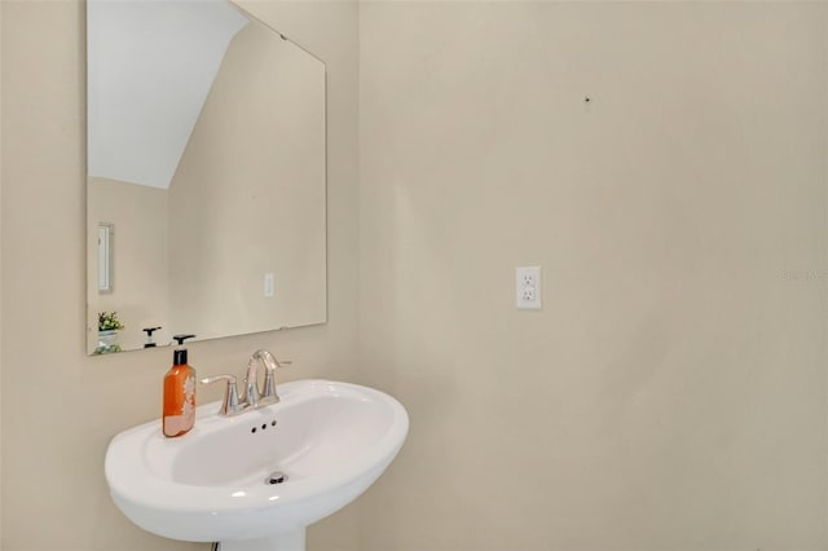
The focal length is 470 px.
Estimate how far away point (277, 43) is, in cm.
113.1
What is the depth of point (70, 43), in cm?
77.4
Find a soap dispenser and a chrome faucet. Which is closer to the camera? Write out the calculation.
Soap dispenser: at (179, 393), depth ≈ 81.1 cm
Chrome faucet: at (250, 386), depth ≈ 94.8 cm
Comparison: 81.1 < 94.8
Closer: soap dispenser
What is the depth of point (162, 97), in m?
0.915
